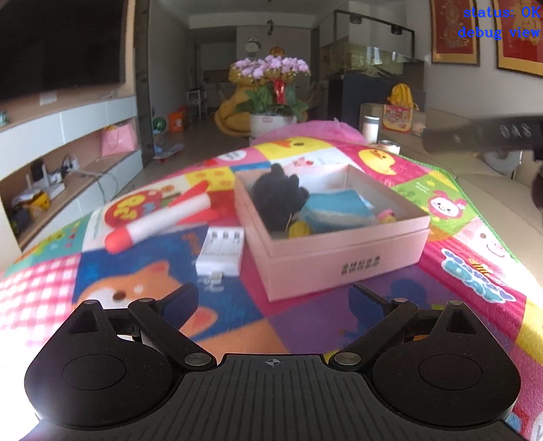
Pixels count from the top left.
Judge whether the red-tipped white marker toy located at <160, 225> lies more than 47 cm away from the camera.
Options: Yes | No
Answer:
No
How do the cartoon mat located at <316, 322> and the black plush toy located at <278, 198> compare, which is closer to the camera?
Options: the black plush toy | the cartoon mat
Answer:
the cartoon mat
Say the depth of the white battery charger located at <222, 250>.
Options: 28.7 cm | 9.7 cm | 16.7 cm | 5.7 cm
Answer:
28.7 cm
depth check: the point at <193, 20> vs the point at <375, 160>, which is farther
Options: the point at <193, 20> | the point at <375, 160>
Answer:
the point at <193, 20>
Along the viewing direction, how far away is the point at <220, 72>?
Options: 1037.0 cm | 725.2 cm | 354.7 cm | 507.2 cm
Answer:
507.2 cm
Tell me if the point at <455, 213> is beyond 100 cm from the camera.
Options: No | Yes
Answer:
No
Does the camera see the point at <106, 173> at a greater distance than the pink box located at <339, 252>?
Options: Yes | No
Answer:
Yes
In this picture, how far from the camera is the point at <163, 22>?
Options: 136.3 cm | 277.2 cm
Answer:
277.2 cm
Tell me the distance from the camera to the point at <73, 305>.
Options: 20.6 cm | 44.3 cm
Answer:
20.6 cm
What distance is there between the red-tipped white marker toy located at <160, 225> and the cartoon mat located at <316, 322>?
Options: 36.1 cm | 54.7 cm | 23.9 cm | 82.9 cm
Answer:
23.9 cm
